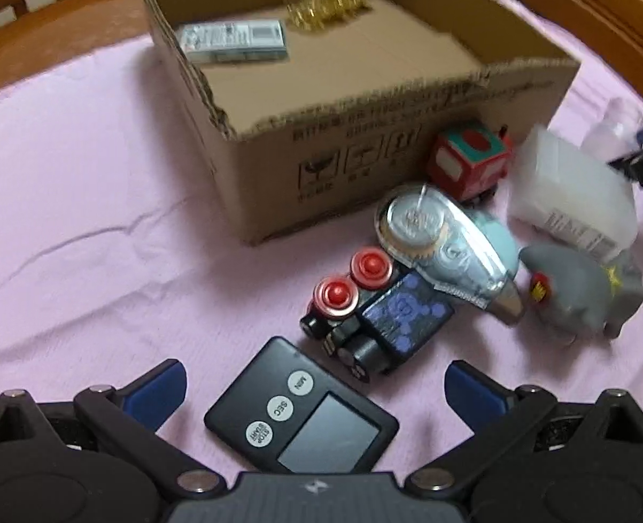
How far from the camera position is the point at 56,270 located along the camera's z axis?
186 mm

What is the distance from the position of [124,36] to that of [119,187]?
8.58 inches

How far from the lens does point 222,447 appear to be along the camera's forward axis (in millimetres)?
153

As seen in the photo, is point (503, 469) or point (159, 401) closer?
point (503, 469)

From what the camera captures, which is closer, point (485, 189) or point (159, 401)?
point (159, 401)

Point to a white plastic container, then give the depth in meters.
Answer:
[572, 188], 0.195 meters

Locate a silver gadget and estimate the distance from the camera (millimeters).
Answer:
(449, 244), 175 millimeters

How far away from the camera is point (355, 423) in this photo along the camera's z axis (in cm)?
15.4

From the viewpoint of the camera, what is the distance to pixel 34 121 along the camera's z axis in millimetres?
245

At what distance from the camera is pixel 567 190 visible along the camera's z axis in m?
0.195

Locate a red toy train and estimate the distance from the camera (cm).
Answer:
(470, 159), 18.5 cm

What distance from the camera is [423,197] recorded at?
188 millimetres

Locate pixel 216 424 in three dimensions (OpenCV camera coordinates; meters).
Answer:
(-0.043, 0.067, 0.150)

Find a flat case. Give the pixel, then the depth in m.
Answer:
(232, 41), 0.263 m

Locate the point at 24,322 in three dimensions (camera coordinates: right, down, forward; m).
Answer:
(-0.159, 0.032, 0.168)

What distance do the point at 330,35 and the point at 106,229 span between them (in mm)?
239

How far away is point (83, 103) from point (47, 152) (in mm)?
54

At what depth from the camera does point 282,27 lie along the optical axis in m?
0.283

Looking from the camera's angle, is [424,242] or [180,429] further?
[424,242]

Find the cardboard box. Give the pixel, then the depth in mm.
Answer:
[374,145], 182 mm

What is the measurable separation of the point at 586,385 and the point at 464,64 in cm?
26.0

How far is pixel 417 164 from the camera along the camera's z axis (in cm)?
21.7

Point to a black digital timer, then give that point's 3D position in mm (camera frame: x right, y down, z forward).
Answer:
(302,426), at (-8, 67, 152)
